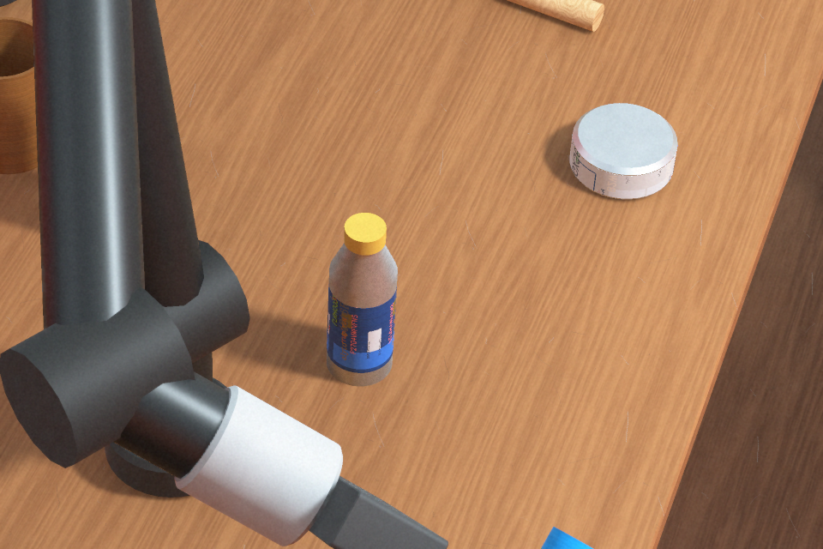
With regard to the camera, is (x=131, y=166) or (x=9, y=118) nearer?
(x=131, y=166)

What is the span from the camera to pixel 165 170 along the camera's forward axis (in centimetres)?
162.5

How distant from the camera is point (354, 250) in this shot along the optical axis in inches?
70.26

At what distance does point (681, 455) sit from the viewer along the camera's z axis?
1838mm

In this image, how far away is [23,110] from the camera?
1969 millimetres

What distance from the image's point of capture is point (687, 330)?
192.6 centimetres

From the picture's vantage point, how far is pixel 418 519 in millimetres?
1786

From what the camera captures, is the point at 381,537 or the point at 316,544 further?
the point at 316,544

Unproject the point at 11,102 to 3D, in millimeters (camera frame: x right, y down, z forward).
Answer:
(-312, -134, 1959)

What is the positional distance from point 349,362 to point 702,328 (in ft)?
0.920

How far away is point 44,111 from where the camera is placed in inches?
56.72

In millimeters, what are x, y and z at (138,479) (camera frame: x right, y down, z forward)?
(-193, 145, 1778)

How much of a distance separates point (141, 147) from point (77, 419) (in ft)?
0.922

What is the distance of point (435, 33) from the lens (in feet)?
7.080

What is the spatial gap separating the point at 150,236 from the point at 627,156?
0.503 meters

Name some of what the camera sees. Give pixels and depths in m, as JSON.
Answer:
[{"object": "bottle", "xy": [362, 304], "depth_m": 1.807}]

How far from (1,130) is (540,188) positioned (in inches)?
17.01

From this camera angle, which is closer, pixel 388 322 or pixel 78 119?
pixel 78 119
